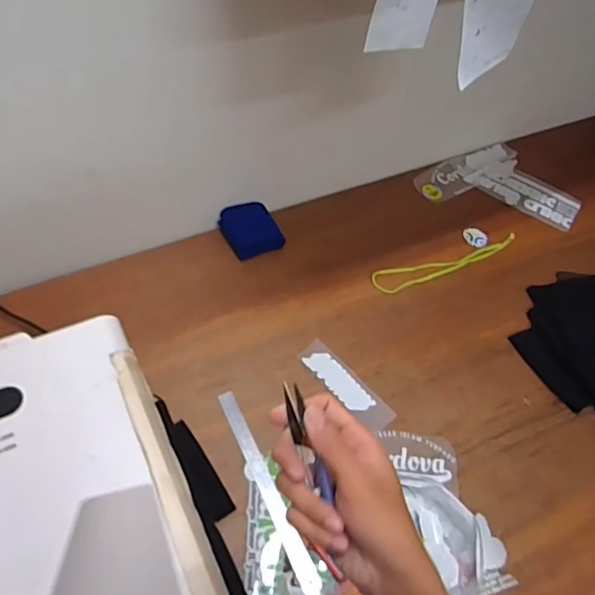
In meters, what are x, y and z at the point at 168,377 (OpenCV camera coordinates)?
(-0.220, 0.136, 0.865)

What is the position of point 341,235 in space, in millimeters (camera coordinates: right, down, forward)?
(99, -138, 1127)

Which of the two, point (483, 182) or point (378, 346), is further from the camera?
point (483, 182)

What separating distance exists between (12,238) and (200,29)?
493 mm

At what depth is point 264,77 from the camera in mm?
954

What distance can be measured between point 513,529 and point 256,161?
82.6cm

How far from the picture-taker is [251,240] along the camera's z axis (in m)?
1.069

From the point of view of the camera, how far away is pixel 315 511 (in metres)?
0.338

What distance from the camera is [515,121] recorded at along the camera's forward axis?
1.363m

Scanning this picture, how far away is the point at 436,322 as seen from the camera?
101.3 cm

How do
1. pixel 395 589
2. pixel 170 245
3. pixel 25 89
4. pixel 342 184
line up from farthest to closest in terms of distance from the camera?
pixel 342 184 → pixel 170 245 → pixel 25 89 → pixel 395 589

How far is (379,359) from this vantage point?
94.1 cm

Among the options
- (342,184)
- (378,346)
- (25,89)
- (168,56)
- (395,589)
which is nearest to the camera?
(395,589)

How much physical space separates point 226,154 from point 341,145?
0.920 feet

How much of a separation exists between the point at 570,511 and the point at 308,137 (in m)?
0.856

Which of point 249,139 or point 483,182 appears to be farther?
point 483,182

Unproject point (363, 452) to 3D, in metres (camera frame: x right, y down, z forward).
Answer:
(0.045, 0.108, 0.352)

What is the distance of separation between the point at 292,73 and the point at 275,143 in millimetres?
145

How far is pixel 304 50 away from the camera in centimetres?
95.6

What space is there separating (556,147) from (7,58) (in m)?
1.315

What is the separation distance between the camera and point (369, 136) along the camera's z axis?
3.841 feet

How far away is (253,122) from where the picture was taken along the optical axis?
3.308ft

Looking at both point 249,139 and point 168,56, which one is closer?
point 168,56
